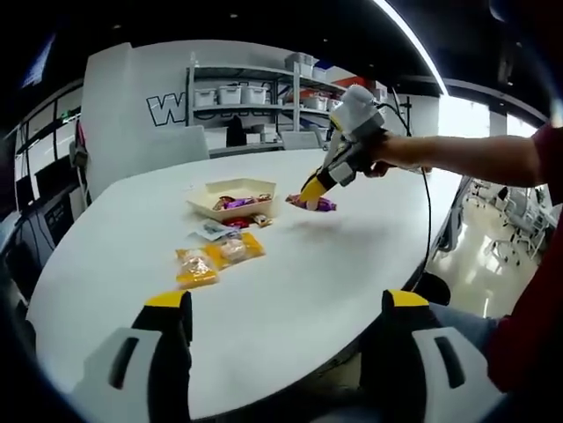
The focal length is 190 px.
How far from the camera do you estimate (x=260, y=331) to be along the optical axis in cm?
15.2

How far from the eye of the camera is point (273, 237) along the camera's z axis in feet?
1.008

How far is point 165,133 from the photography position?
1.035 m

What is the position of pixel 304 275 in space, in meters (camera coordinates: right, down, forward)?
(0.024, 0.081, 0.226)

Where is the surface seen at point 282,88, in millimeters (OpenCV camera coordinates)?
(-48, -2165, 2776)

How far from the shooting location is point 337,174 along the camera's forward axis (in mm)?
259

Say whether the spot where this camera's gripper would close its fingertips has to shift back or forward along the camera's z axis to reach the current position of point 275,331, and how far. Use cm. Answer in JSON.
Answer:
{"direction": "forward", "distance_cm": 2.8}

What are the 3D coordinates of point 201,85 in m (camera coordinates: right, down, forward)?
(-1.202, -1.812, 2.021)

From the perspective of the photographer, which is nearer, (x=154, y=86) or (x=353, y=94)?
(x=353, y=94)

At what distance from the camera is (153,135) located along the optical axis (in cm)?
99.0

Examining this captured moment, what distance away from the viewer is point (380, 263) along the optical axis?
23.8 centimetres

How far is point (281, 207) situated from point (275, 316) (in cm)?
27.1

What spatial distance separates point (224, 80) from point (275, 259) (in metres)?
2.924

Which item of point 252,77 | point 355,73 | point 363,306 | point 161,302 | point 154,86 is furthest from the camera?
point 355,73

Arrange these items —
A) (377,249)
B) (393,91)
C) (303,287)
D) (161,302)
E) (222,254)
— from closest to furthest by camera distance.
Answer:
(161,302) < (303,287) < (222,254) < (377,249) < (393,91)

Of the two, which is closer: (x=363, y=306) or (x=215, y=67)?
(x=363, y=306)

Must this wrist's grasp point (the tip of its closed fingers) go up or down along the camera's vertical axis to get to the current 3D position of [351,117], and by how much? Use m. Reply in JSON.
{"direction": "up", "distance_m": 0.185}

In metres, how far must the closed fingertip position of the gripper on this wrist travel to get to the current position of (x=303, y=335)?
0.074

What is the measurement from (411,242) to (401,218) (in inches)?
4.10

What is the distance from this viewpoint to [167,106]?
190.3 cm

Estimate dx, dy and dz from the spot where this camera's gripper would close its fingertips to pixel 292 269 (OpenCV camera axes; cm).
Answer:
(1.2, 2.5, 11.2)

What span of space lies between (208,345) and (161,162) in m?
1.282

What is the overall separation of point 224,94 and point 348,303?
2.399 m

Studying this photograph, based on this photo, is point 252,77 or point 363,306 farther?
point 252,77

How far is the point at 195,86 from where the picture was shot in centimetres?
198.2

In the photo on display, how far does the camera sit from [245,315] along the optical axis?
16.9cm

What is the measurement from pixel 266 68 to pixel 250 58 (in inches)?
25.12
